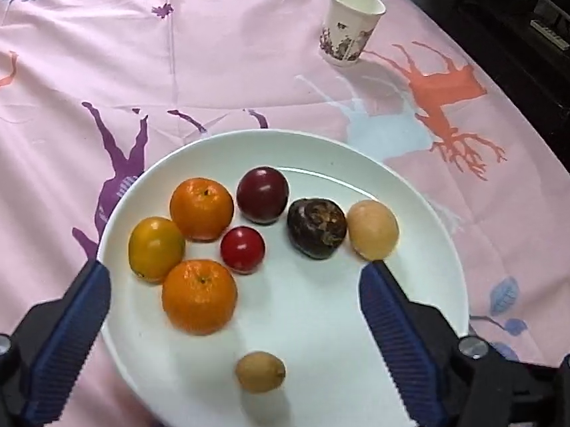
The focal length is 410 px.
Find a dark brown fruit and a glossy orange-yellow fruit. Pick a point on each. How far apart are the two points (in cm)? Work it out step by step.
Dark brown fruit: at (317, 225), depth: about 27.9 cm
Glossy orange-yellow fruit: at (198, 288), depth: about 22.6 cm
Offset in the image plane: about 8.3 cm
Depth offset = 27.9 - 22.6 = 5.3 cm
Straight-line distance = sqrt(offset in the image plane^2 + depth offset^2) = sqrt(8.3^2 + 5.3^2) = 9.8 cm
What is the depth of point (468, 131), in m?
0.41
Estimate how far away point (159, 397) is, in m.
0.19
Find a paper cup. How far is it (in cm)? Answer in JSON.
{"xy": [353, 14], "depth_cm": 42.4}
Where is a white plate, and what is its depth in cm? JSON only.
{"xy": [335, 411], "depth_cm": 21.2}
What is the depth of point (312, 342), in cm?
24.6
